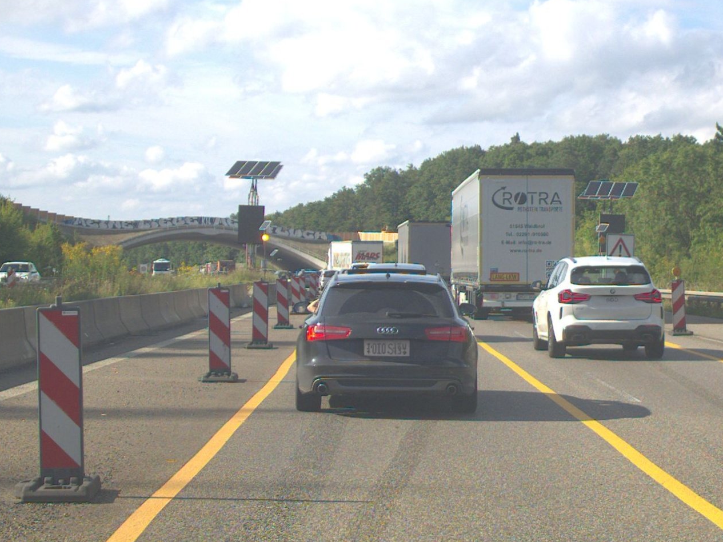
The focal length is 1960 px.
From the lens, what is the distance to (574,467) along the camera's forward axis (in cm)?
1485

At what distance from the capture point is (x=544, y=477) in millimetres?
14160

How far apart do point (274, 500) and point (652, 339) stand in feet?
62.6

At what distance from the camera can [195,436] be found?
673 inches

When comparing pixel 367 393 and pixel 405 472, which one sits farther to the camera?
pixel 367 393

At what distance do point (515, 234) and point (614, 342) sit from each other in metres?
20.3

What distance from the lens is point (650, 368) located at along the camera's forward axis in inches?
1132

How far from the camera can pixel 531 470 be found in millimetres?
14470

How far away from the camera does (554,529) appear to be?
11.2 meters

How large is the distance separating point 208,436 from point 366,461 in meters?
2.36

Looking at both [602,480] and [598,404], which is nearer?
[602,480]

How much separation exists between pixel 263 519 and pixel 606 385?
13.8 meters

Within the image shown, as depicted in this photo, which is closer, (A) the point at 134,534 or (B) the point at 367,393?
(A) the point at 134,534

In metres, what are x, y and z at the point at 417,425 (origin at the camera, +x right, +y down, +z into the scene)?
(0.53, 1.46, 18.52)

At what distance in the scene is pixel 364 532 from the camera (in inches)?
440

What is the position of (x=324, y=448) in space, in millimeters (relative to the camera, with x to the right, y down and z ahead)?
(-302, 1456, 16169)

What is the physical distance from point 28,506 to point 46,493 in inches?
9.0

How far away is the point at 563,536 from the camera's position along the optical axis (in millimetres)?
10976

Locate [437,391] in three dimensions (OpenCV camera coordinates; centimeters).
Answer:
(73, 115, 1884)

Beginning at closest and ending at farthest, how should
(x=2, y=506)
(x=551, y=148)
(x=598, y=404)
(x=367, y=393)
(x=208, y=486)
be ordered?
(x=2, y=506) → (x=208, y=486) → (x=367, y=393) → (x=598, y=404) → (x=551, y=148)

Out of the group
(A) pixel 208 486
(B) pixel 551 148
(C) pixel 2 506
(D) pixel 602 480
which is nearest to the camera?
(C) pixel 2 506

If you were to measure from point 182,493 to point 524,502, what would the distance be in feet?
7.38

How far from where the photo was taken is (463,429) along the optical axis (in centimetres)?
1820
